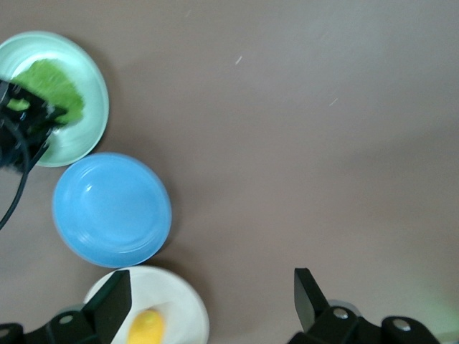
Query: Is the gap between the fingertips and the lemon smaller than 200 mm? Return a boolean.
Result: false
Query: Compute the displacement from the fingertips to the lettuce in the end-effector frame. Measure in mm.
Result: left: 264 / up: 167 / forward: 281
Query: For the fingertips to meet the mint plate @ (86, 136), what sideways, vertical and forward/back shift is required? Measure in mm.
Result: left: 217 / up: 85 / forward: 289
